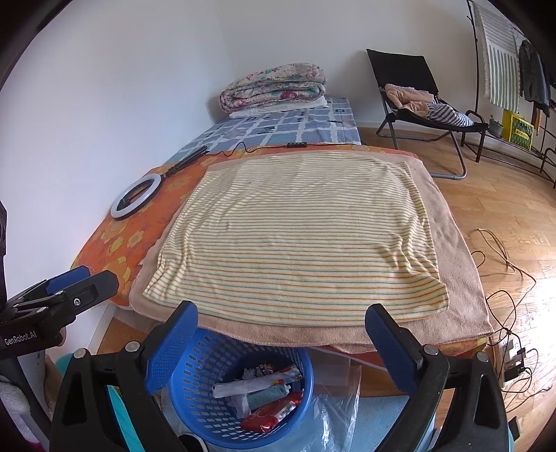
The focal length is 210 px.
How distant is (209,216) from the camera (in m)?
0.46

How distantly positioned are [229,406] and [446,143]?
2.17m

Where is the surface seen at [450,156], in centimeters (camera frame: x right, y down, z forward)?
(126.6, -63.1, 111.4)

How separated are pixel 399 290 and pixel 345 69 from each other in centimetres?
183.9

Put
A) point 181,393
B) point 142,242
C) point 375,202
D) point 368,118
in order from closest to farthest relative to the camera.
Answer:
point 181,393
point 375,202
point 142,242
point 368,118

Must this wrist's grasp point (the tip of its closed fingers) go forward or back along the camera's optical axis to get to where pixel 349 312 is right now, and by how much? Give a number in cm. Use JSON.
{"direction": "forward", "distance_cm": 13.7}

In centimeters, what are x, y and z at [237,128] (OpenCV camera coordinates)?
(-25.1, -66.3, 111.2)

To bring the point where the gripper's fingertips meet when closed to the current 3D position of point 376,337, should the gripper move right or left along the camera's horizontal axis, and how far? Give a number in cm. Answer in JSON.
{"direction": "right", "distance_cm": 4.7}

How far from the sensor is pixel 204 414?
0.925 ft

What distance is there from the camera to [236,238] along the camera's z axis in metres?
0.40

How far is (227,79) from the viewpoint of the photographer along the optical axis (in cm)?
141.9

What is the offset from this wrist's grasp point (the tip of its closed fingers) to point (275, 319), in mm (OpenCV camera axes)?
(-7, 71, 151)

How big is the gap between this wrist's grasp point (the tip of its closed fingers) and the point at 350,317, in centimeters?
17.3

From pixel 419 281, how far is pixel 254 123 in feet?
3.87

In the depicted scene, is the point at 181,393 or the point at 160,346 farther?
the point at 181,393

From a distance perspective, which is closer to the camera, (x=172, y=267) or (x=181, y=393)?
(x=181, y=393)

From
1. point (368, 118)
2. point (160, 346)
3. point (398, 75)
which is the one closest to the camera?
point (160, 346)

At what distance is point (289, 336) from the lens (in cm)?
26.4

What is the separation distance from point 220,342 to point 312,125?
947mm

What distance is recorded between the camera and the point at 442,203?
0.38 m

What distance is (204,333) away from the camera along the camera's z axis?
0.36m

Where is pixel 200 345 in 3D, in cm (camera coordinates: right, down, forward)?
(-15.6, 20.4, 36.4)

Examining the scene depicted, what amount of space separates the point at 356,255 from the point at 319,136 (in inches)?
25.18

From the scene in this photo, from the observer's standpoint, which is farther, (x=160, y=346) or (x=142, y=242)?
(x=142, y=242)

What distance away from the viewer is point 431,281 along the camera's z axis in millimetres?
254

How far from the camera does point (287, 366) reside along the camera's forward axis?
43.6 cm

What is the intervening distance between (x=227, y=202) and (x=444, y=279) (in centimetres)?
46.9
